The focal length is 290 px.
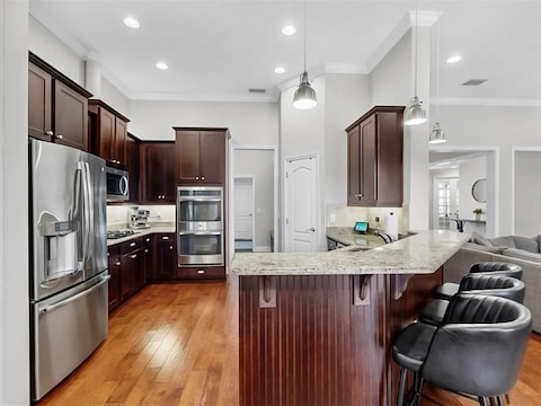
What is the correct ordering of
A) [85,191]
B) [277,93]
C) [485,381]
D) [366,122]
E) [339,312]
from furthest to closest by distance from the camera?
[277,93] → [366,122] → [85,191] → [339,312] → [485,381]

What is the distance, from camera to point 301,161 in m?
4.86

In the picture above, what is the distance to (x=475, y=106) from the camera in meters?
5.70

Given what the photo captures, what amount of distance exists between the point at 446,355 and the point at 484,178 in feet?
31.6

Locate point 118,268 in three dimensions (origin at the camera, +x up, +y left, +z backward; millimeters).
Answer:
(-836, 1925, -3621)

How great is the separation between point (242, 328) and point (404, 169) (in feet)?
8.95

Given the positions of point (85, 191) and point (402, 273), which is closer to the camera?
point (402, 273)

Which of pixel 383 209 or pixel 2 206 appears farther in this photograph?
pixel 383 209

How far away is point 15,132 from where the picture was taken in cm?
138

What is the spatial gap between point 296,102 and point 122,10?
2.32 meters

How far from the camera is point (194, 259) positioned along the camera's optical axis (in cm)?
476

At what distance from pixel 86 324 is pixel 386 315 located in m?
2.34

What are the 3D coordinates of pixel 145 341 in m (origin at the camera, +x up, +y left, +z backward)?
(-1.35, 1.22, -2.79)

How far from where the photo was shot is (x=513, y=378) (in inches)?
48.9

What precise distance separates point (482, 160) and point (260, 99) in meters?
7.43

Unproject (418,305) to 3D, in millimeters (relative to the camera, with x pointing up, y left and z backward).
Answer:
(-722, -1049, -2032)

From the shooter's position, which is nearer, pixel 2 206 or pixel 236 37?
pixel 2 206

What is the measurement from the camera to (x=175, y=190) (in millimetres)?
5090

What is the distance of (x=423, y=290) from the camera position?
2111mm

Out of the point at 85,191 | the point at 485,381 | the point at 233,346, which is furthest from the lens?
the point at 233,346

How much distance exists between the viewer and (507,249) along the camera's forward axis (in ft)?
11.0

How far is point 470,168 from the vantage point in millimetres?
9294

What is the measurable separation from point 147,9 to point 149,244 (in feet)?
10.6
